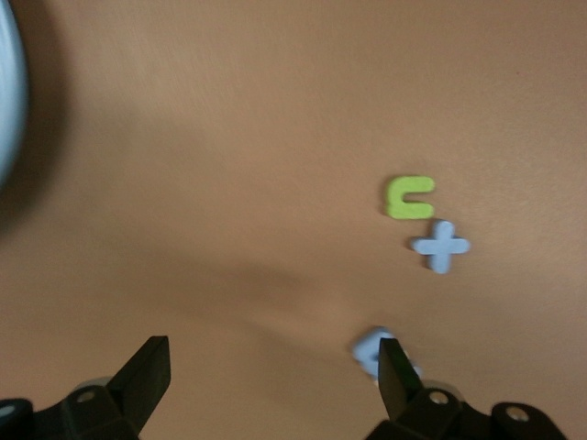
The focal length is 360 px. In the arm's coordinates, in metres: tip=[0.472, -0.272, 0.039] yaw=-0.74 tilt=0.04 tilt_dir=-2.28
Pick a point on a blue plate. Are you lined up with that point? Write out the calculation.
Blue plate: pixel (13, 119)
Spot straight below the gripper: (278, 319)
Offset right in the picture ≈ -0.122 m
Offset up in the picture ≈ 0.113 m
Picture right, in the arm's axes = (cos(yaw), sin(yaw)) = (cos(-0.74), sin(-0.74)) = (0.738, -0.674)
Picture up, in the arm's axes = (-sin(yaw), cos(yaw)) = (0.674, 0.738)
Move = offset right × picture right + offset up × picture up = -0.122 × (0.738, -0.674) + 0.113 × (0.674, 0.738) = (-0.014, 0.166) m
Target = tip + move = (0.472, -0.272) + (-0.014, 0.166) = (0.458, -0.106) m
Length of the move = √((-0.014)² + 0.166²) = 0.167 m
Lined up (within 0.02 m)? 0.167 ≥ 0.02, so no
